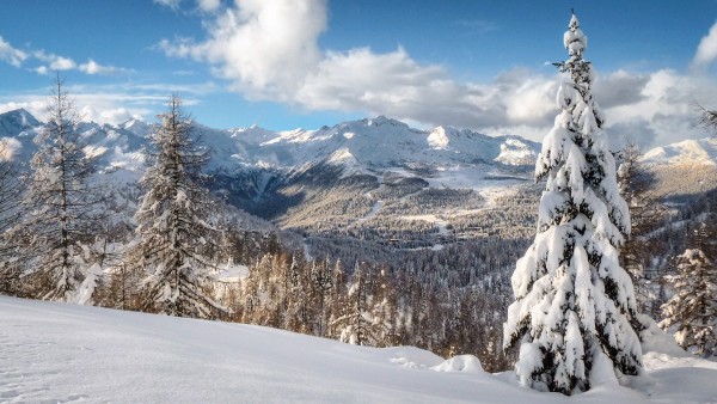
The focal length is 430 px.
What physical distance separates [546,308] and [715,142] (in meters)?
5.72

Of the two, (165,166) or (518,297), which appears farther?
(165,166)

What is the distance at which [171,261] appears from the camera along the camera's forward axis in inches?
794

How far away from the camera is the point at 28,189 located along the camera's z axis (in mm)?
19062

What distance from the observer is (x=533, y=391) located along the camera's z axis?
11.2 metres

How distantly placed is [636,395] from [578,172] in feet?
19.7

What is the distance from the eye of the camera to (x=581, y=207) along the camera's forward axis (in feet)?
40.7

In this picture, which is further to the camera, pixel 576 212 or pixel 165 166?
pixel 165 166

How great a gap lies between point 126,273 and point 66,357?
21.1m

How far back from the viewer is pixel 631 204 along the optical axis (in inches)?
838

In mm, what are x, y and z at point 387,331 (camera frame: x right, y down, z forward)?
(4331, 19180, 63500)

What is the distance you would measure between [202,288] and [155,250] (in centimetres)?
288

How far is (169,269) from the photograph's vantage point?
19.8 metres

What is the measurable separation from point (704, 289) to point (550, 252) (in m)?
20.9

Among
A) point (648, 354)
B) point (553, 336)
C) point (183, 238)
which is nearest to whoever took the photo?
point (553, 336)

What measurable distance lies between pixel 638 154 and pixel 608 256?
42.2ft

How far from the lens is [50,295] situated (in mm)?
20000

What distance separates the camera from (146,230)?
20.5m

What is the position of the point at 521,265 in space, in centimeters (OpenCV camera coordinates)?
(493, 193, 1298)

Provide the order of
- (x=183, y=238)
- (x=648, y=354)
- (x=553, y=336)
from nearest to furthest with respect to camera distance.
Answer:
(x=553, y=336) < (x=648, y=354) < (x=183, y=238)

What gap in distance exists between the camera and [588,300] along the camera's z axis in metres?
11.6

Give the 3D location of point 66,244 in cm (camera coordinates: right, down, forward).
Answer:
(-1353, 196, 1988)

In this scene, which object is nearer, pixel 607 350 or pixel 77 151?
pixel 607 350
